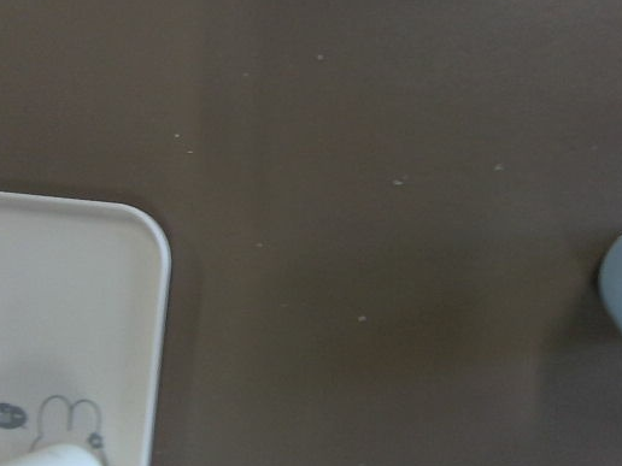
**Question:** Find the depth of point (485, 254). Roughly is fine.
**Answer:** approx. 29 cm

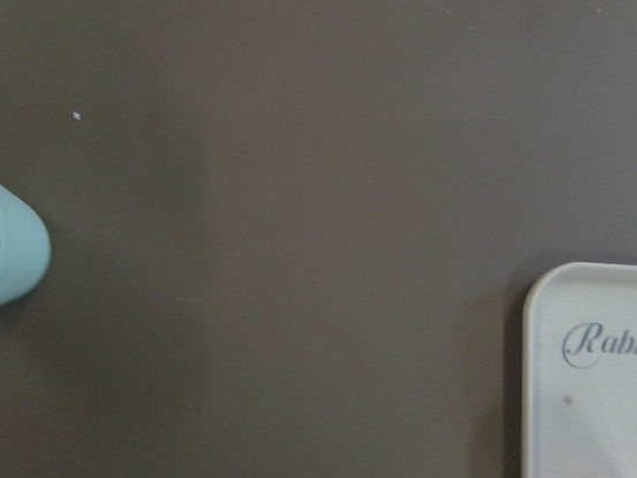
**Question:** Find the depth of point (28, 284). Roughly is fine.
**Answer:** approx. 26 cm

